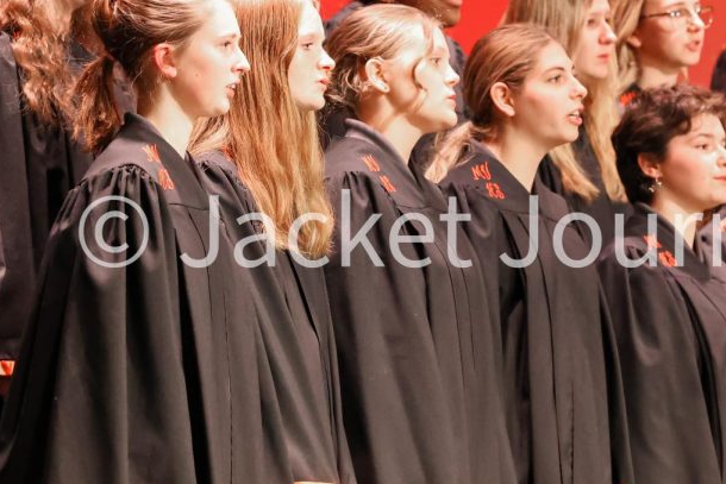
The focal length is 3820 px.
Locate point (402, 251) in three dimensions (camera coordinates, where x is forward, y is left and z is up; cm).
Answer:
(786, -8, -2)

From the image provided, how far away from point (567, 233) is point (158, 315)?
2.39 metres

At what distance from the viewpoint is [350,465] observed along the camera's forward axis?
7.46m

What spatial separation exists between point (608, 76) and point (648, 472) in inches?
56.0

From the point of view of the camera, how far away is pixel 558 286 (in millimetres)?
8562

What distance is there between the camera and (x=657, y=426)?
8.82 m

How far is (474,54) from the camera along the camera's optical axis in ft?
29.6

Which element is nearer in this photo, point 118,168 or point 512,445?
point 118,168

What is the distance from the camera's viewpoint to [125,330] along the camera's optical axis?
653 centimetres

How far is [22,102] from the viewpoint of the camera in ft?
24.9

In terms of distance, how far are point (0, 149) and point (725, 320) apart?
2.28 meters

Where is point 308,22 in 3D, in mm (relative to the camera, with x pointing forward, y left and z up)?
(7676, 109, 442)

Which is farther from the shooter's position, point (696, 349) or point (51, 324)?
point (696, 349)

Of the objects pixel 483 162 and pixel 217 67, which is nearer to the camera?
pixel 217 67

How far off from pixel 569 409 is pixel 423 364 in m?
0.83

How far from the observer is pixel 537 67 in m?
8.79

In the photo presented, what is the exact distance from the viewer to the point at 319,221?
7520 mm

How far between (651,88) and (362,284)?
2.37 m

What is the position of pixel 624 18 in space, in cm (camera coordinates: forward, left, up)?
(1058, -72, 62)

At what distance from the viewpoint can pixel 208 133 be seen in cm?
761

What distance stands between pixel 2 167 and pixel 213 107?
23.6 inches
